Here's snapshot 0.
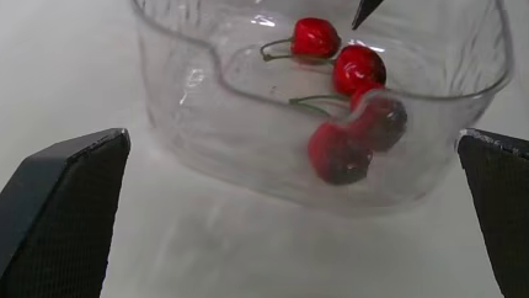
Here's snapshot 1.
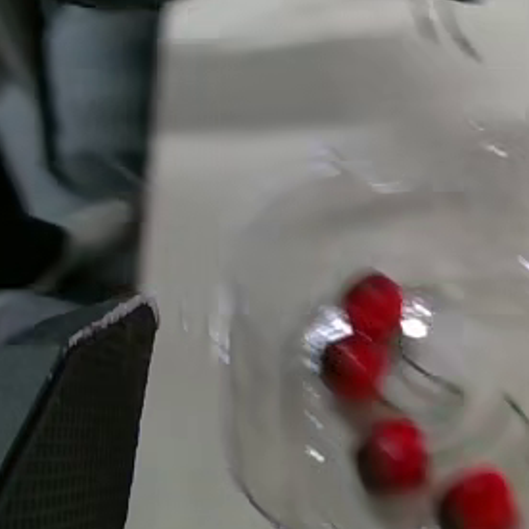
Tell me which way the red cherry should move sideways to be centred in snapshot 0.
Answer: left
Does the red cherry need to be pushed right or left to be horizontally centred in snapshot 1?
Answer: left
